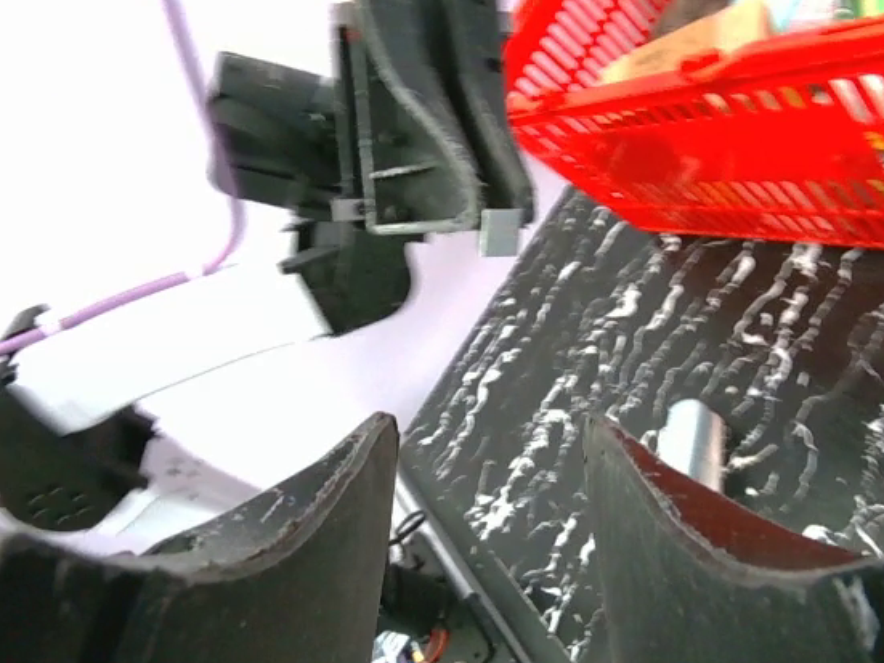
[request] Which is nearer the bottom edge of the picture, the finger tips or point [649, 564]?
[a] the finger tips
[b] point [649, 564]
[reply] b
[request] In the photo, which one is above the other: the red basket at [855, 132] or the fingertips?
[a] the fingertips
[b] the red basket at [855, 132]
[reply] b
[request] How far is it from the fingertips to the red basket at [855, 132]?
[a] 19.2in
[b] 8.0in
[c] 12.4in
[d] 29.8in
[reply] c
